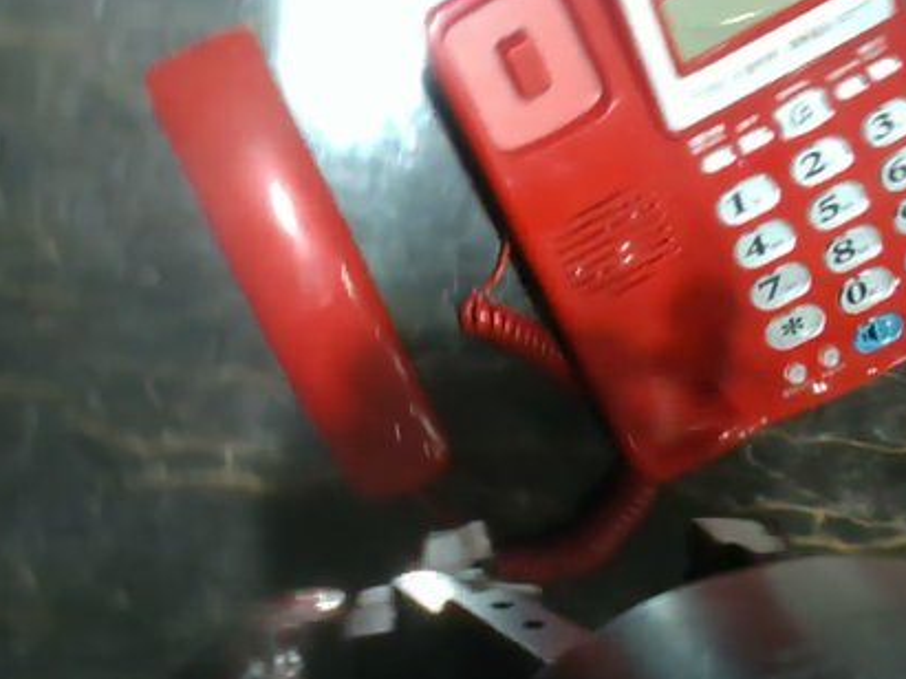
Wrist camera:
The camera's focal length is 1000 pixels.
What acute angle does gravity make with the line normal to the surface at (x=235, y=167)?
8°
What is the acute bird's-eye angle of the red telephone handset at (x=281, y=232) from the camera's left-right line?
65°
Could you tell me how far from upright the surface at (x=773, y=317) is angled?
79°
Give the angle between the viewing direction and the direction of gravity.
10°
